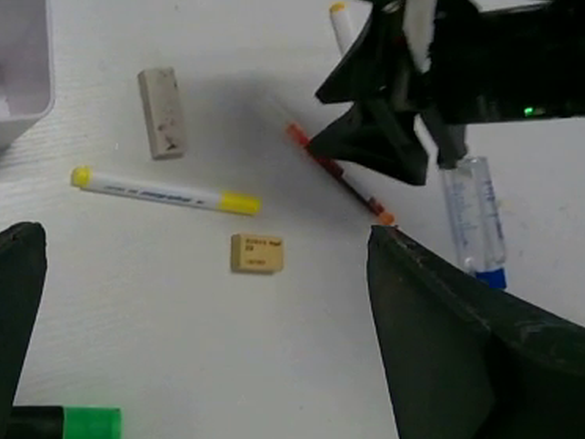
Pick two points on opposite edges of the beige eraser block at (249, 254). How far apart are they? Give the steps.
Actual size ≈ 3.4 cm
Edges: (231, 254), (282, 254)
Size in pixels = 282 - 231 = 51 px
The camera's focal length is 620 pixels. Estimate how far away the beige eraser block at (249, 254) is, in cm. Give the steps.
Depth = focal length × actual size / size in pixels = 620 × 3.4 / 51 = 41.3 cm
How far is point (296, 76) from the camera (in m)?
0.452
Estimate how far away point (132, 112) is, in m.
0.379
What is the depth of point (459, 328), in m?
0.089
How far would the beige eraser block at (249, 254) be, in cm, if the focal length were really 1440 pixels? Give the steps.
Depth = focal length × actual size / size in pixels = 1440 × 3.4 / 51 = 96.0 cm
